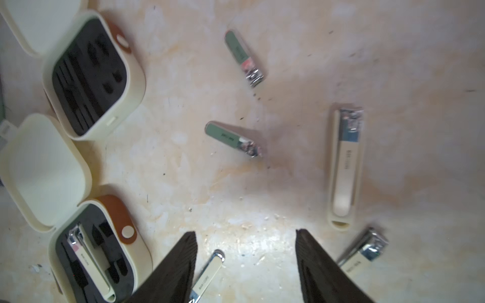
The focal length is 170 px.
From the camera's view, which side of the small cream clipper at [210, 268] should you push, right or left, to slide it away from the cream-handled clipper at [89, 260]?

Left.

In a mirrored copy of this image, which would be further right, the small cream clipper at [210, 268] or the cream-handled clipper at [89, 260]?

The cream-handled clipper.

